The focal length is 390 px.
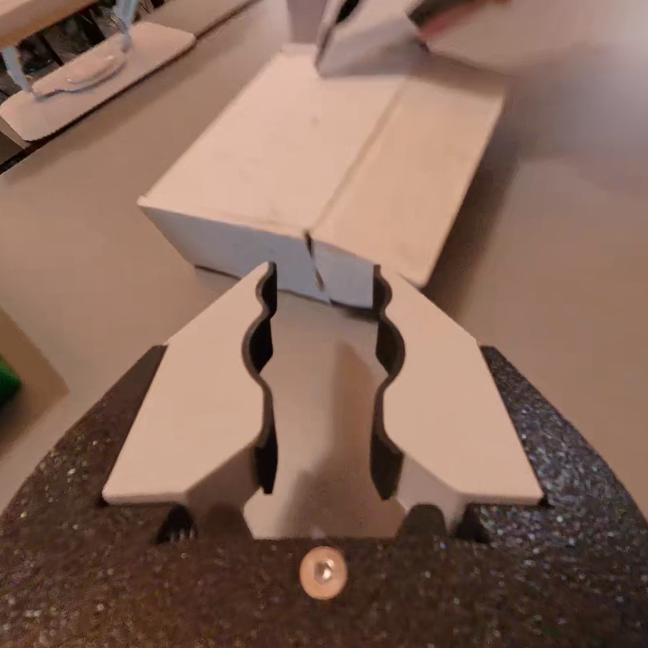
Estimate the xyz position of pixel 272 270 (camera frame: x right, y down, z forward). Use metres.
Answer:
(-0.017, -0.018, 0.127)

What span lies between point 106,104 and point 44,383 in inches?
13.33

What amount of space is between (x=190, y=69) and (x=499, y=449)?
0.482m

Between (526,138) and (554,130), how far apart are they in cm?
1.7

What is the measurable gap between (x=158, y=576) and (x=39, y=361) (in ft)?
0.777

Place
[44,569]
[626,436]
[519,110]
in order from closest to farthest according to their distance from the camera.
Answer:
[44,569] → [626,436] → [519,110]

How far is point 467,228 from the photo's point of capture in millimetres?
209

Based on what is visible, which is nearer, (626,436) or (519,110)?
(626,436)

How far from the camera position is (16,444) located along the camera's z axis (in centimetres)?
20.8

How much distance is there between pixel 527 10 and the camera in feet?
1.021

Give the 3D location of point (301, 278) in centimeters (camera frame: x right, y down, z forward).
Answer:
(-1.1, -2.4, 19.2)

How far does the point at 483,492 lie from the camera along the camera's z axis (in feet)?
0.212

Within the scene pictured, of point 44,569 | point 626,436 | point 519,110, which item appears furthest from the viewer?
point 519,110

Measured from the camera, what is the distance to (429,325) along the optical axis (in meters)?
0.102

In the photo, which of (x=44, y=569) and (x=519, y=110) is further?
(x=519, y=110)

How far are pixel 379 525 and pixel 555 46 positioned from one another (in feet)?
1.131

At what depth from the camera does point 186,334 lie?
0.099 m

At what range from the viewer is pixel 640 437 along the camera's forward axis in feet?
0.464

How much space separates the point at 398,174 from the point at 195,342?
12.6 cm

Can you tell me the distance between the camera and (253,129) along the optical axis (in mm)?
211

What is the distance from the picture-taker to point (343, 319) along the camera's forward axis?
7.82 inches

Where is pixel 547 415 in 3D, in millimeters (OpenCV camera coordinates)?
(45, 18, 78)
